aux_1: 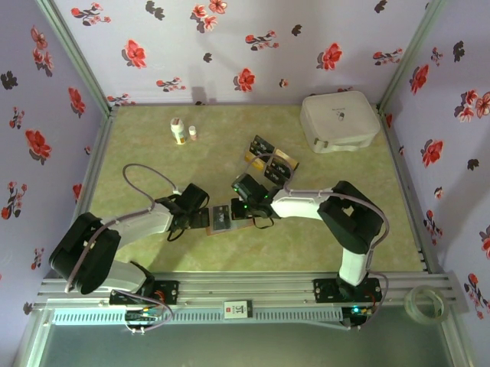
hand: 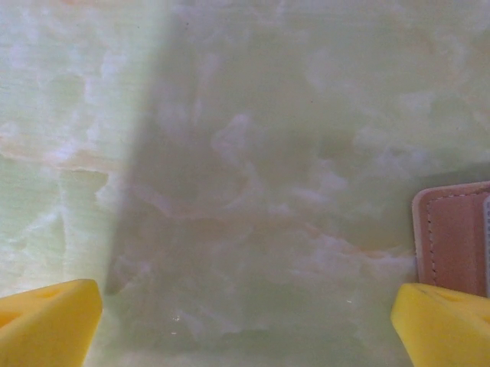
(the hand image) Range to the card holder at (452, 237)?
89 millimetres.
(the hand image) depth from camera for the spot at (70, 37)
93 millimetres.
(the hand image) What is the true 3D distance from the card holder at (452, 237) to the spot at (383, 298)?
28 millimetres.
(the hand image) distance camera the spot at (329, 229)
92 millimetres.
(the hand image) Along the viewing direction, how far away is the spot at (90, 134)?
94 millimetres.
